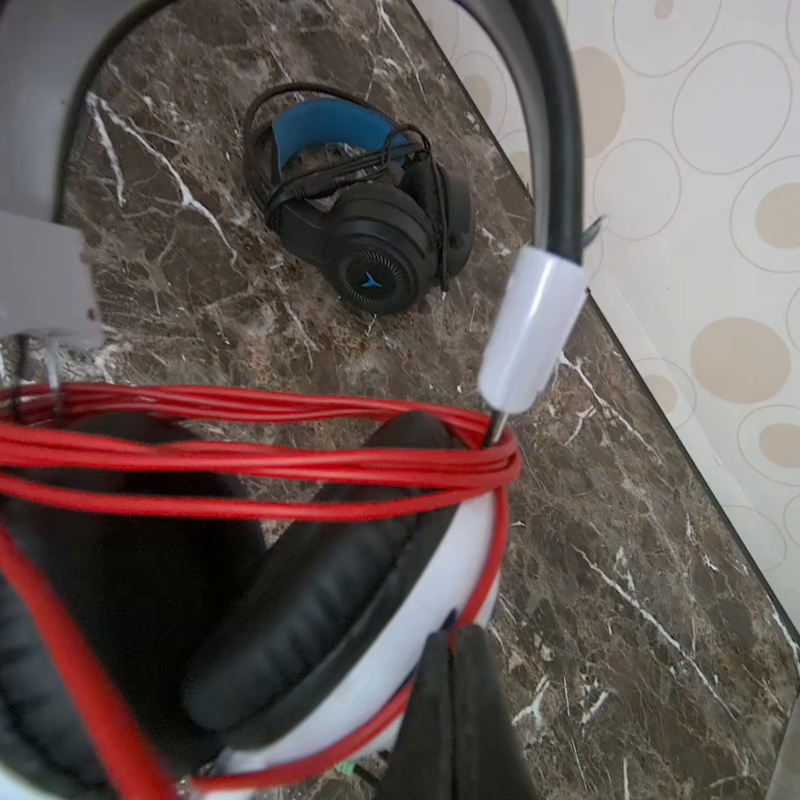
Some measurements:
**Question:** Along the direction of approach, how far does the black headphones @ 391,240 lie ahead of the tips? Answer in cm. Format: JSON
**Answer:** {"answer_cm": 29.3}

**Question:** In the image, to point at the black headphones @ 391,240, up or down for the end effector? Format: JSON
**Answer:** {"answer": "up"}

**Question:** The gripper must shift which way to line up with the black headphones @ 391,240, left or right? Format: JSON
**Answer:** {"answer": "left"}

